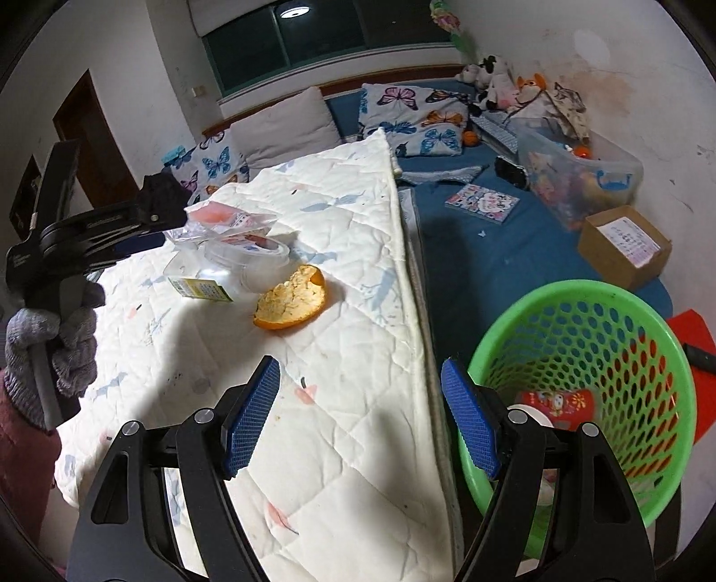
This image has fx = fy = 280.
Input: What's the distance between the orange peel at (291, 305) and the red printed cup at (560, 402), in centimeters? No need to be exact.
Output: Approximately 33 centimeters
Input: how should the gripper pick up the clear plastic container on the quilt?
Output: grip it gently by the sides so the thin plastic doesn't get crushed.
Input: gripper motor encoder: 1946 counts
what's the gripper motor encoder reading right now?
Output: it's reading 1946 counts.
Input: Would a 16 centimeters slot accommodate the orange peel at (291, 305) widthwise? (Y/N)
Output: Y
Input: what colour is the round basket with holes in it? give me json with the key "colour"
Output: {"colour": "green"}
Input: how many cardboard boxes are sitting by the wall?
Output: there's one cardboard box.
